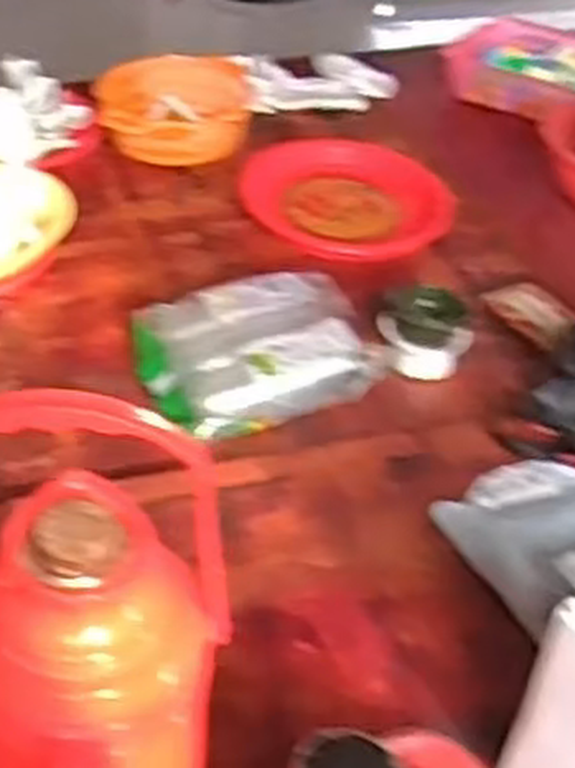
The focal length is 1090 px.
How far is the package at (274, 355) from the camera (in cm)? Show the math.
Edges: (139, 382), (354, 313)
Physical size ≈ 23.7 cm
Apparent size = sqrt((354 - 139)^2 + (382 - 313)^2) = 226 px
Distance = focal length * physical size / apparent size = 1090 * 23.7 / 226 = 114.3 cm
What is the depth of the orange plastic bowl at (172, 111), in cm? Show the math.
Edges: (96, 111), (251, 111)
Physical size ≈ 22.6 cm
Apparent size = 251 - 96 = 155 px
Distance = focal length * physical size / apparent size = 1090 * 22.6 / 155 = 158.9 cm
